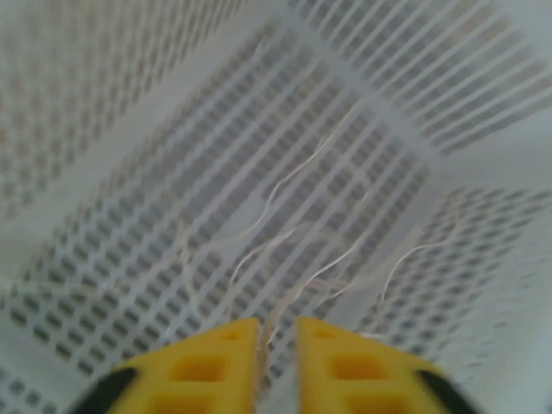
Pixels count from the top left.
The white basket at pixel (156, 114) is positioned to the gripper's left.
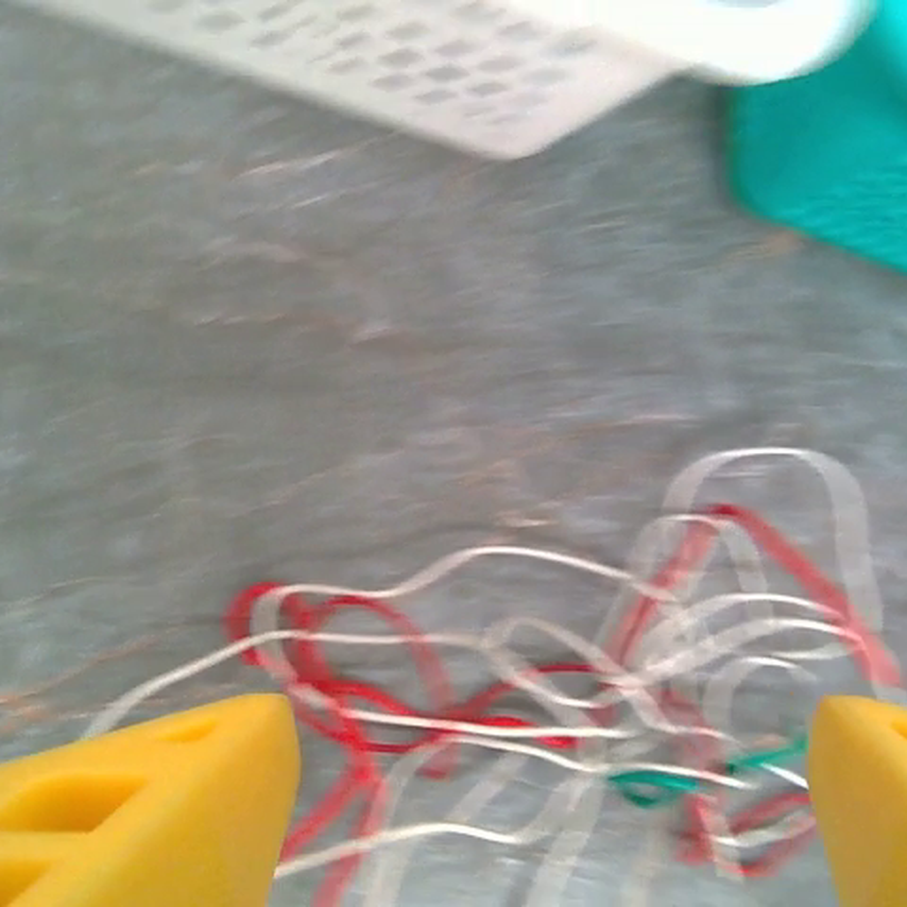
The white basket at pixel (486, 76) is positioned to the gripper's left.
